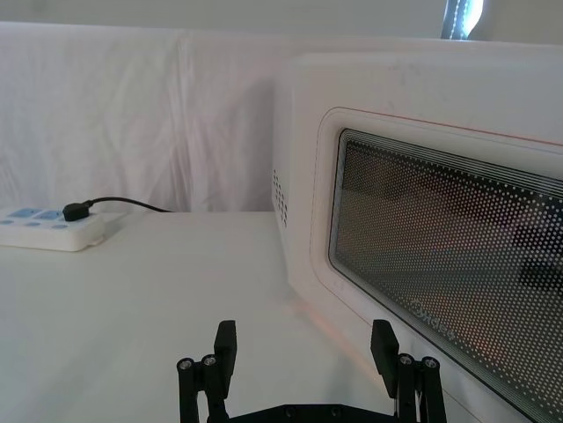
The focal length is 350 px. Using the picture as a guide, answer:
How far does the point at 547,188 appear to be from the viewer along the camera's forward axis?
0.165 metres

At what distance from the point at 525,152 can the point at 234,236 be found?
1.400 feet

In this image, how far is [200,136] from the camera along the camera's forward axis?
64.2cm

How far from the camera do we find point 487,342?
204mm

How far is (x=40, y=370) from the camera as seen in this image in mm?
289

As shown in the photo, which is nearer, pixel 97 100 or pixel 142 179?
pixel 97 100

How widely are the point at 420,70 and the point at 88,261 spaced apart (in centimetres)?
45.0

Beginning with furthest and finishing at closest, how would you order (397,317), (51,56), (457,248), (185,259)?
(51,56)
(185,259)
(397,317)
(457,248)

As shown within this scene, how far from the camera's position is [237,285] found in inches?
16.37

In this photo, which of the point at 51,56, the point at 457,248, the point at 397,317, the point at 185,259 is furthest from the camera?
the point at 51,56

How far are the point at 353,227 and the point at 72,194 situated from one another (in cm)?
58.3

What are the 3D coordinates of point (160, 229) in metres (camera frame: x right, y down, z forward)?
(-0.199, 0.029, 0.558)

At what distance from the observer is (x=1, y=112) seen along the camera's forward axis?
592 mm

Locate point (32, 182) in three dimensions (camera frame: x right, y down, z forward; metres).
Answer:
(-0.466, -0.053, 0.639)

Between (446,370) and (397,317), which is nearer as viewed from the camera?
(446,370)

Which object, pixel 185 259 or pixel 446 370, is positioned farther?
pixel 185 259

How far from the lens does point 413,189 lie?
236 millimetres

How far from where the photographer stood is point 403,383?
0.463 feet

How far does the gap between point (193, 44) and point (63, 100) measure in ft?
0.795

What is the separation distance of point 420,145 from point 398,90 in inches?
1.52

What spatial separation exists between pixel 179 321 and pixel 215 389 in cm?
22.5

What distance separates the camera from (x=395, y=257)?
0.260m

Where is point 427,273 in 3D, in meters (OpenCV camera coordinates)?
(0.097, 0.042, 0.237)
